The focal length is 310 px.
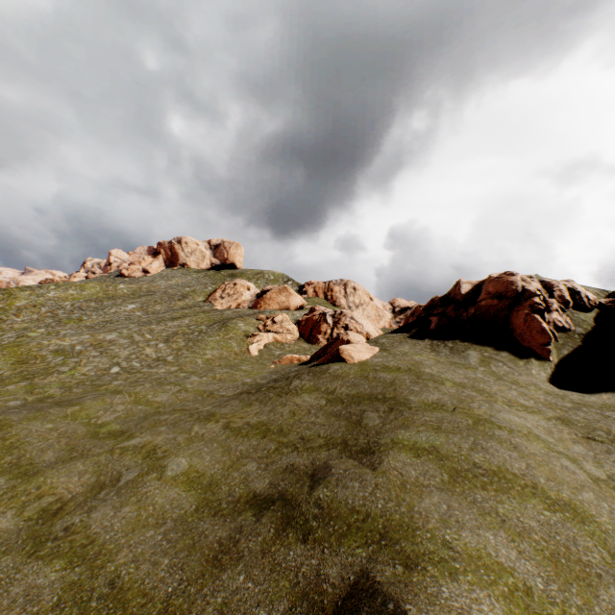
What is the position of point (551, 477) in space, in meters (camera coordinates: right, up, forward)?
(6.45, -4.49, 8.14)

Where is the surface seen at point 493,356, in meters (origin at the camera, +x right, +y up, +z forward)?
(11.02, -2.88, 18.22)

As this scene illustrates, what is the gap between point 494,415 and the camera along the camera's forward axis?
11094 mm

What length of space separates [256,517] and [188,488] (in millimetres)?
3209

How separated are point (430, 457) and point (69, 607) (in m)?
8.90

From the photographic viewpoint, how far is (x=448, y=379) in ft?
49.2

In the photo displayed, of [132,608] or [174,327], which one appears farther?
[174,327]

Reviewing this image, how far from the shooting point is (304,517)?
7355 mm

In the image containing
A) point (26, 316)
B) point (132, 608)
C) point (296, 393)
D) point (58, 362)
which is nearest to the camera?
point (132, 608)

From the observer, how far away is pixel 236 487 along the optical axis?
9602 millimetres

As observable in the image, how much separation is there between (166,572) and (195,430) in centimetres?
720

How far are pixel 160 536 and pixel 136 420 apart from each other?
939 centimetres

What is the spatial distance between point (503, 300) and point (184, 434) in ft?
67.0

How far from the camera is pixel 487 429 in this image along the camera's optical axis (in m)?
10.1

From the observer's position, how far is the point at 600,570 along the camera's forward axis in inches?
225

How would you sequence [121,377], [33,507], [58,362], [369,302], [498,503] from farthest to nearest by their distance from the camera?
[369,302], [58,362], [121,377], [33,507], [498,503]

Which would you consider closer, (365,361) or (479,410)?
(479,410)

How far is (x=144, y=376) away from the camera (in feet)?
84.3

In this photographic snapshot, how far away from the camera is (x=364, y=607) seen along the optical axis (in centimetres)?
480

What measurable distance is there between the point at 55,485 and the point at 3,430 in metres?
6.85

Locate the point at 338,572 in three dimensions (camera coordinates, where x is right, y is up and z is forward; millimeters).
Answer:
(590, -5004, 5812)

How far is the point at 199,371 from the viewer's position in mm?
27172

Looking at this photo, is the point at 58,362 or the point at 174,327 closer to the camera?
the point at 58,362
